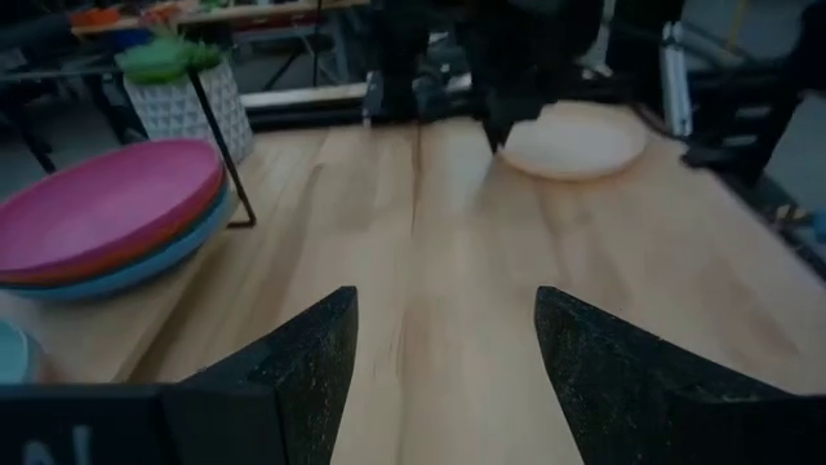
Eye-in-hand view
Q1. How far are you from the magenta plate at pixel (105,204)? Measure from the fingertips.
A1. 42.3cm.

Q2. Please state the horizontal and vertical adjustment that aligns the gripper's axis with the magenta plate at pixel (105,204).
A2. Left 30.8cm, down 5.1cm.

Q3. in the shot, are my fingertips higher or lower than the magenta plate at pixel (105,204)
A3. Lower.

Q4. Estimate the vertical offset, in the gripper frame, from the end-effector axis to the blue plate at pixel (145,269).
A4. Down 8.0cm.

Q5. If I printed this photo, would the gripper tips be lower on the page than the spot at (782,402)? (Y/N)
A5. N.

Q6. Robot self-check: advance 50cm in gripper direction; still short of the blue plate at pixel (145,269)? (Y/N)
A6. N.

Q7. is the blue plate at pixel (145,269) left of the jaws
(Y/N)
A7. Y.

